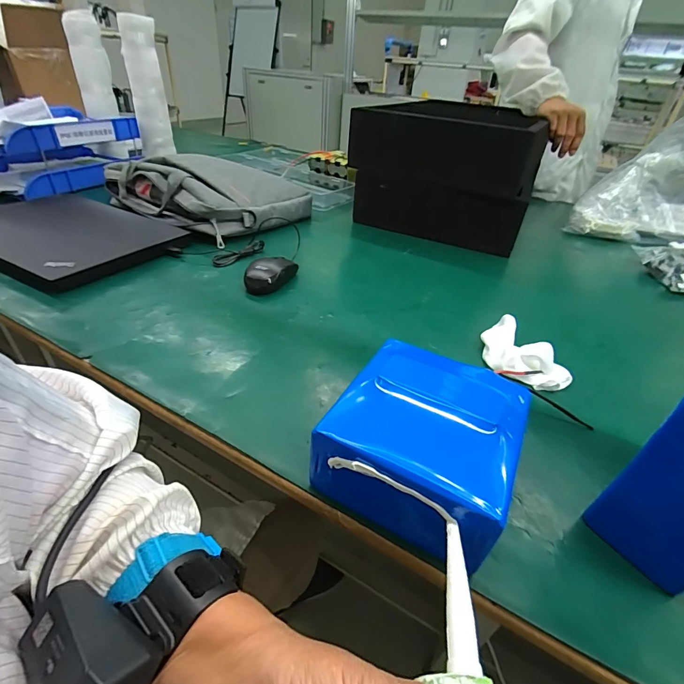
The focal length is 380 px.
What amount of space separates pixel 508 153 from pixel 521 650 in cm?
97.7

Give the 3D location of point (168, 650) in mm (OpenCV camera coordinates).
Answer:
(-88, 156, 191)

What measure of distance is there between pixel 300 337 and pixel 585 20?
1180 millimetres

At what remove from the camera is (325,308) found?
571mm

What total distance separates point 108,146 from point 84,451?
119.9 centimetres

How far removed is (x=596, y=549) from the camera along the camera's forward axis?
306 mm

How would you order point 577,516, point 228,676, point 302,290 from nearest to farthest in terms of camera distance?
point 228,676 → point 577,516 → point 302,290

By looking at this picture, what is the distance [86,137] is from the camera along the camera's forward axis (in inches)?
35.21

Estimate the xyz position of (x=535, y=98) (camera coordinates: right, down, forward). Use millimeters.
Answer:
(467, -587, 909)

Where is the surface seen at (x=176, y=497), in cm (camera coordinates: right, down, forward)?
(-11.9, 11.2, 27.0)

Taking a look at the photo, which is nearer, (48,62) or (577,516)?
(577,516)

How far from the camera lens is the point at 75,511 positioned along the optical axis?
237mm

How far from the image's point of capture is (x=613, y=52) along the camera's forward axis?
104.2cm

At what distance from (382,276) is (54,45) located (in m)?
1.253

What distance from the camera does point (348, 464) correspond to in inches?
10.84

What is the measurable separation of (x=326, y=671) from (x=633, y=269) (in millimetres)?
968

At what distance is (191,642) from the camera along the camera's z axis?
19.2 cm

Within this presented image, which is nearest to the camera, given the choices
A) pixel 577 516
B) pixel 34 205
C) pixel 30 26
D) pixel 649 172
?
pixel 577 516

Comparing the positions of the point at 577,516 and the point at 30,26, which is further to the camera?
the point at 30,26

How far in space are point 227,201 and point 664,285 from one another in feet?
2.824

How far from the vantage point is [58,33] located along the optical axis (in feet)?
3.545

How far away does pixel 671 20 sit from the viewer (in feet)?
4.764

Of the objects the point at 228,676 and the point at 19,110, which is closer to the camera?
the point at 228,676
